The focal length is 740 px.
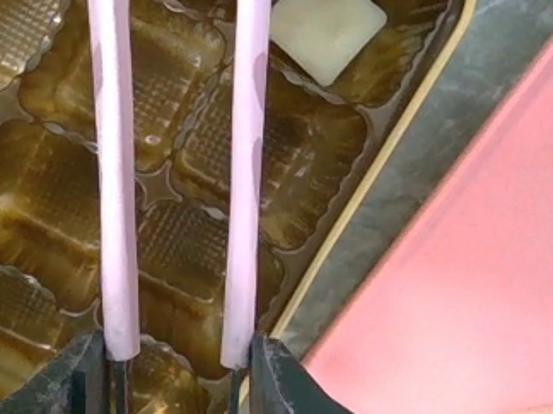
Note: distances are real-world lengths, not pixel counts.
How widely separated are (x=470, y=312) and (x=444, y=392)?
3.0 centimetres

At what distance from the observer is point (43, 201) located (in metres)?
0.231

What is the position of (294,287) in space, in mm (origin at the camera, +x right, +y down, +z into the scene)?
(4, 22, 199)

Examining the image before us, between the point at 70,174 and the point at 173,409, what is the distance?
3.21 inches

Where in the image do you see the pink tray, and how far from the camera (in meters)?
[533,230], 0.256 meters

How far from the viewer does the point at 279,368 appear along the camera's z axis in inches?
4.61

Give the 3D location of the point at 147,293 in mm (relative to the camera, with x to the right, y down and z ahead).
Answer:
(-42, 28, 235)

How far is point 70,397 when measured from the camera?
0.345ft

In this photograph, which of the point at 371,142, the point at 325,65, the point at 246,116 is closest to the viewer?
the point at 246,116

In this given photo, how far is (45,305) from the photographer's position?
239 millimetres

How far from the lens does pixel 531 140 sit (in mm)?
252

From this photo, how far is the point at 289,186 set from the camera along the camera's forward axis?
0.227 metres

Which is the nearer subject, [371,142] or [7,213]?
[371,142]

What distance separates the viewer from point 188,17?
21.8 centimetres

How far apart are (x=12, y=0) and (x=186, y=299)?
10.7cm

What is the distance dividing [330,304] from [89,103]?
0.105 m

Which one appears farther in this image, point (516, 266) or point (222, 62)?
point (516, 266)

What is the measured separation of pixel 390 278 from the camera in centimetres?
25.5
